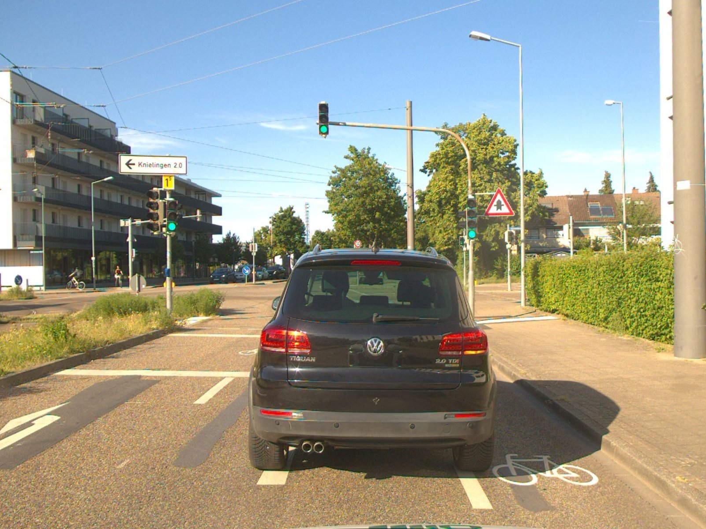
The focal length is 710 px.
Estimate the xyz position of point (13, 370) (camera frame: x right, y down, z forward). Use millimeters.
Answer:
(-4514, 1342, 9743)

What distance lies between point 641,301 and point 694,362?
3.47 meters

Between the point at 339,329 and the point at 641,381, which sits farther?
the point at 641,381

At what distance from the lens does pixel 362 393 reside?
473 cm

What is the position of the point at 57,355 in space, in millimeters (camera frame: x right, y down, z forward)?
(-4383, 1290, 10811)

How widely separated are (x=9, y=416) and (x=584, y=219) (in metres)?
69.6

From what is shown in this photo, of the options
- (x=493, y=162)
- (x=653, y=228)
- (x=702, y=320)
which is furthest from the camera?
(x=653, y=228)

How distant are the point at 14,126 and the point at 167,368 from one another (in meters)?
53.5

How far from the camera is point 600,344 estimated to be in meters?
12.7

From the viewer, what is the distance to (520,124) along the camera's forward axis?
76.8ft

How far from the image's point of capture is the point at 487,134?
162 feet

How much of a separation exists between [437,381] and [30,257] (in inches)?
2364

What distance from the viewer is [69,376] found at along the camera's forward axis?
32.0 feet

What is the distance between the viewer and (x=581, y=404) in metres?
7.39

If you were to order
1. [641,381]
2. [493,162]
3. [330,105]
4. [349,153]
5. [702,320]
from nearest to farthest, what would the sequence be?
1. [641,381]
2. [702,320]
3. [330,105]
4. [493,162]
5. [349,153]

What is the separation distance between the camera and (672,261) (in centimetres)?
1196

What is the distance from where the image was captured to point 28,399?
836 centimetres

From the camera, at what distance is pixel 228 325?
61.4ft

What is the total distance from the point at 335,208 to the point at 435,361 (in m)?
62.3

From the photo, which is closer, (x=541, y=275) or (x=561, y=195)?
(x=541, y=275)

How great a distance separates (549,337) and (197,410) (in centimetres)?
846

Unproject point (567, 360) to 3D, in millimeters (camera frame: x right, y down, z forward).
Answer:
(3276, 1399, 10769)

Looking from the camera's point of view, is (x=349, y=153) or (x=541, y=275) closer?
(x=541, y=275)
